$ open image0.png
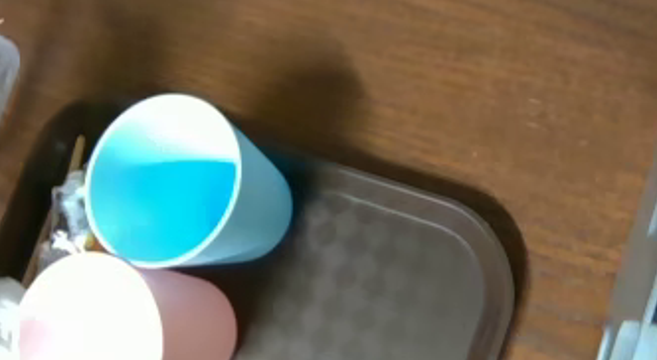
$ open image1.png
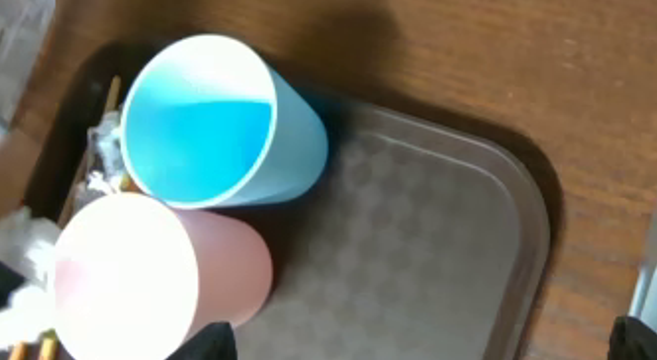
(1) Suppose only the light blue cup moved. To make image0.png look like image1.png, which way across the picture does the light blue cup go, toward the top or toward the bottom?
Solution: toward the top
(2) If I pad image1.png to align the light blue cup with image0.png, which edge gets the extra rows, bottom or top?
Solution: top
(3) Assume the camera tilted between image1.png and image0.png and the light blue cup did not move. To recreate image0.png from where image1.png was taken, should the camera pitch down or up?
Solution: up
